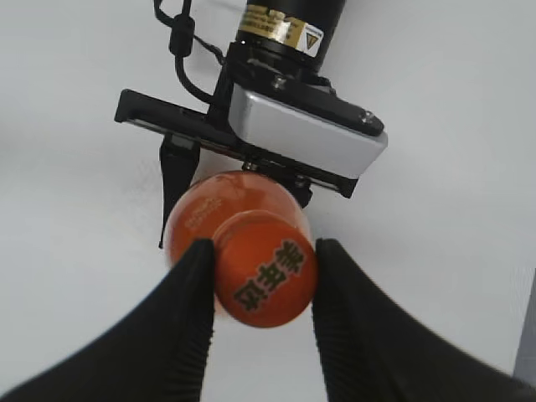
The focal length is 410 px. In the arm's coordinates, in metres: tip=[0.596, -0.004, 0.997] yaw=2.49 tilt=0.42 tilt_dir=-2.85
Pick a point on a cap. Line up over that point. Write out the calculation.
Cap: pixel (265, 280)
Where the gripper would land: (265, 273)
Gap right in the picture ≈ -0.004 m
Gap up in the picture ≈ 0.002 m
Picture right, in the arm's axes = (cos(yaw), sin(yaw)) = (cos(2.49), sin(2.49)) = (-0.795, 0.606)
Picture up, in the arm's axes = (-sin(yaw), cos(yaw)) = (-0.606, -0.795)
Move = gap right × picture right + gap up × picture up = -0.004 × (-0.795, 0.606) + 0.002 × (-0.606, -0.795) = (0.002, -0.004) m
Target = tip + move = (0.596, -0.004) + (0.002, -0.004) = (0.598, -0.008) m
Distance to move = √(0.002² + (-0.004)²) = 0.004 m
Lined up already (within 0.02 m)? 0.004 < 0.02, so yes
